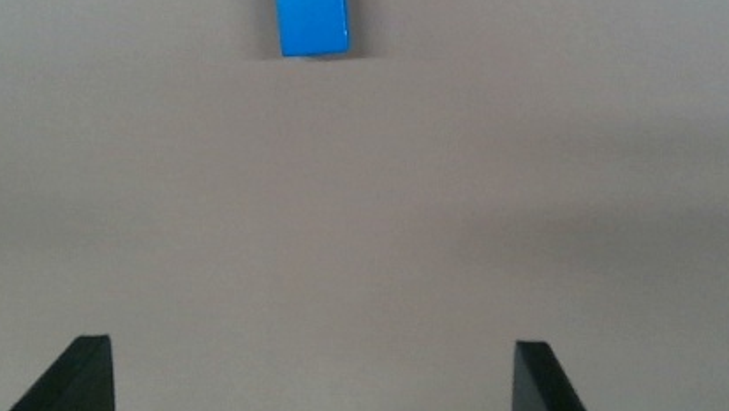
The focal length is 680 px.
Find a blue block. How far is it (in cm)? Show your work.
Location: (312, 9)
Opposite edges: (279, 23), (348, 18)
Size in pixels = sqrt((348 - 279)**2 + (23 - 18)**2) = 69 px
Physical size ~ 5.1 cm
Depth = focal length * physical size / size in pixels = 680 * 5.1 / 69 = 50.3 cm
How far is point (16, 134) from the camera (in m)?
0.571
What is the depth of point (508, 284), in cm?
59.2
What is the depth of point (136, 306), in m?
0.599
